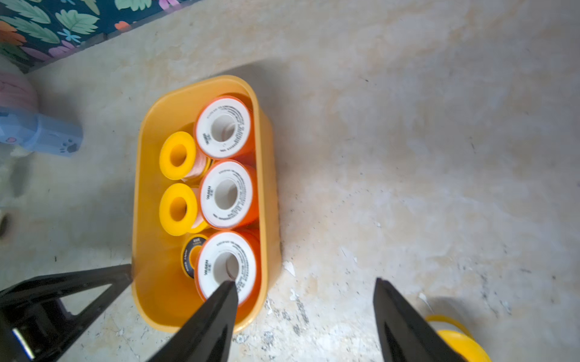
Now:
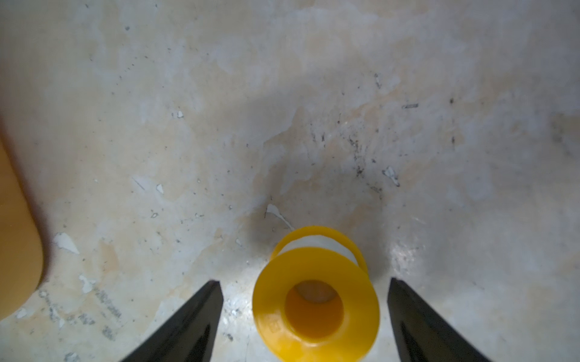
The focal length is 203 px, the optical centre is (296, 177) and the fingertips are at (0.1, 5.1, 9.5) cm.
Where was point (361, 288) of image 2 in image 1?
out of view
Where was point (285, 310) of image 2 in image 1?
out of view
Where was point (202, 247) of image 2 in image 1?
[372, 302]
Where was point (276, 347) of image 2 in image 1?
out of view
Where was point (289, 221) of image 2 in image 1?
[432, 308]
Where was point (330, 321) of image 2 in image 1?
out of view
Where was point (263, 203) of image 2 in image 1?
[418, 291]
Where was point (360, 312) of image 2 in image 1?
out of view
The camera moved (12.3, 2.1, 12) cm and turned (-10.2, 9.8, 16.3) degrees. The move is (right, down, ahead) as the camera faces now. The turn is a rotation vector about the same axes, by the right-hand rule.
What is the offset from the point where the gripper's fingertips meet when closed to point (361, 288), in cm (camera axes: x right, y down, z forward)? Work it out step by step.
In image 1: out of view, so can't triangulate
Depth by eye ~ 8.8 cm
Right of the camera ~ 2.8 cm
Down from the camera ~ 4.5 cm
From the fingertips = (right, down, depth) - fingertips = (2.8, 4.5, 8.8) - (0.1, 5.1, 9.5) = (2.7, -0.6, -0.7) cm
Between the fingers? maybe
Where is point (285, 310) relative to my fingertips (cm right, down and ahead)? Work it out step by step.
In image 1: out of view, so can't triangulate
Depth by eye ~ 9.5 cm
Right of the camera ~ -0.5 cm
Down from the camera ~ 5.9 cm
From the fingertips = (right, down, depth) - fingertips = (-0.5, 5.9, 9.5) - (0.1, 5.1, 9.5) = (-0.6, 0.8, 0.0) cm
Between the fingers? yes
